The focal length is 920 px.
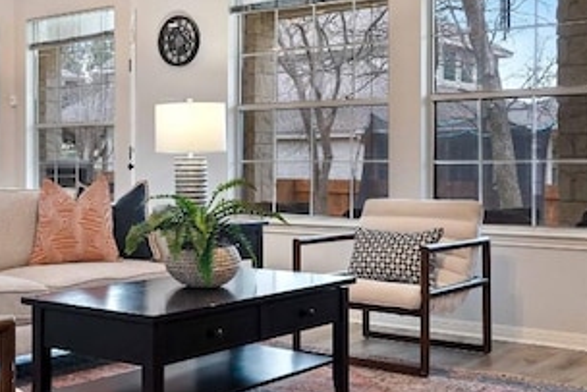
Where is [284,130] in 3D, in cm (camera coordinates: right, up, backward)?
(-6, 44, -620)

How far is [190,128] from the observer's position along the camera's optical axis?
5.37m

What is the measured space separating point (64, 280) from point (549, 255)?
2603 millimetres

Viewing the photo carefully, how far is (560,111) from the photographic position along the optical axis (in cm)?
521

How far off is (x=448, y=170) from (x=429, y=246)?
1253 mm

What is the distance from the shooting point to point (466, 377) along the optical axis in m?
4.37

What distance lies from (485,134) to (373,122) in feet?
2.35

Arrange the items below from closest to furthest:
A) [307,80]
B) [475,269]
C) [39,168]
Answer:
[475,269] → [307,80] → [39,168]

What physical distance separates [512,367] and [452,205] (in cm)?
87

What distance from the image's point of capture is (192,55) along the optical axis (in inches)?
253

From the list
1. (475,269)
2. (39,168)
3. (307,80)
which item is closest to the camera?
(475,269)

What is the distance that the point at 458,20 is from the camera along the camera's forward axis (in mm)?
5508

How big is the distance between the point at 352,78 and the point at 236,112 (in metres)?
0.91

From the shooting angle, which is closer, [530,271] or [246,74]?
[530,271]

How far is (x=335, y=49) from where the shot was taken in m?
5.96

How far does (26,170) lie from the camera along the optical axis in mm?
8642

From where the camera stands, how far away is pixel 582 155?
516 centimetres

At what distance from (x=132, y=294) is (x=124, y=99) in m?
4.68

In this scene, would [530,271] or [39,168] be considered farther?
[39,168]

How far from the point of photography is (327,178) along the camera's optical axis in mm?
6033

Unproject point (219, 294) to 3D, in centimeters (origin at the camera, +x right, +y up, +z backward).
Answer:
(-28, -37, -344)

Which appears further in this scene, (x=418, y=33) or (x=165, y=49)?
(x=165, y=49)

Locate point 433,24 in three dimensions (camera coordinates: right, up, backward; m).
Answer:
(0.83, 1.03, -5.59)
